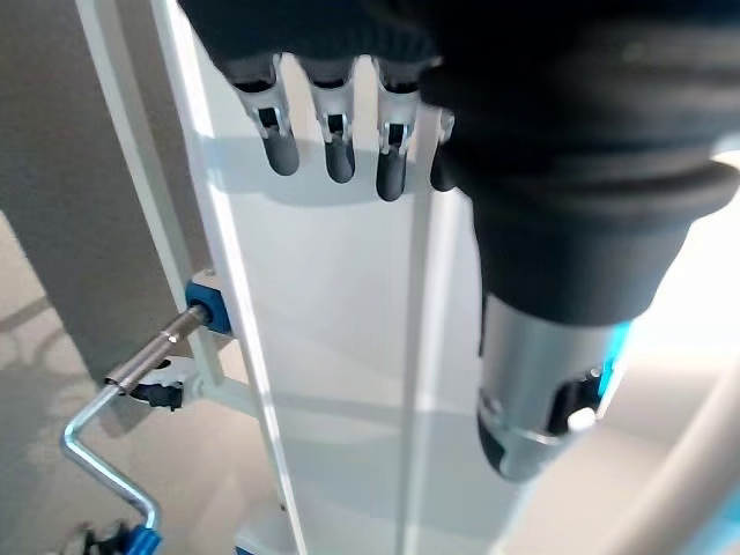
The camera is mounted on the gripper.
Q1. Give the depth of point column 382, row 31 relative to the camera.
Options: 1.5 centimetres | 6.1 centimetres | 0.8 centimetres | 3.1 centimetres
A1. 6.1 centimetres

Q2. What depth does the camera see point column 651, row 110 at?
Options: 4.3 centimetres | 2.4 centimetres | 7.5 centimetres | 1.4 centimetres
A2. 4.3 centimetres

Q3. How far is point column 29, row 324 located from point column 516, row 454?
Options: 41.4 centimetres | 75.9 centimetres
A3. 75.9 centimetres

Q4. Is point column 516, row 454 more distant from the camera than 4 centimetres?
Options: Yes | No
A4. Yes

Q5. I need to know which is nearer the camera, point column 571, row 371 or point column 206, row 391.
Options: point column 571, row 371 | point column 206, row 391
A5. point column 571, row 371

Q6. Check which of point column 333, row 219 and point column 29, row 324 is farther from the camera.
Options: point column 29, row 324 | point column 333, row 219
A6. point column 29, row 324

